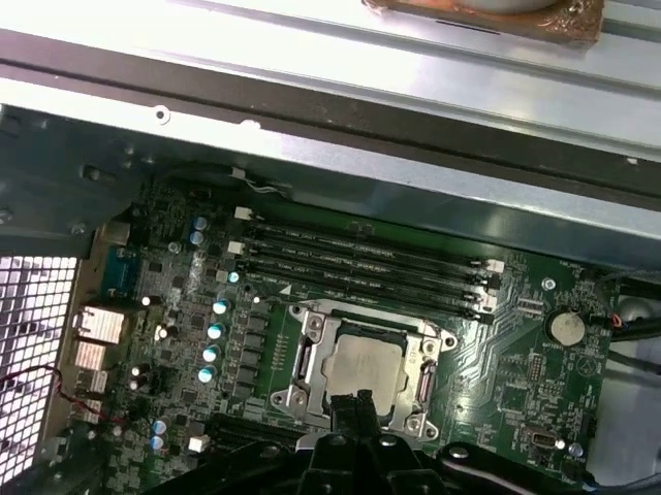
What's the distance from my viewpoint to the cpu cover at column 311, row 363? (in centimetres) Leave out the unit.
24.0

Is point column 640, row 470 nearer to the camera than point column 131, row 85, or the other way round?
point column 131, row 85

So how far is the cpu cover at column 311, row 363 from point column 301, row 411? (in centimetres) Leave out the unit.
3.1

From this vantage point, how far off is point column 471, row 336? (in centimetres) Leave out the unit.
24.7

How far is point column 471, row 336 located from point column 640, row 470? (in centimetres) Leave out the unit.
14.2

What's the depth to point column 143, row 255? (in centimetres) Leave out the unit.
25.0

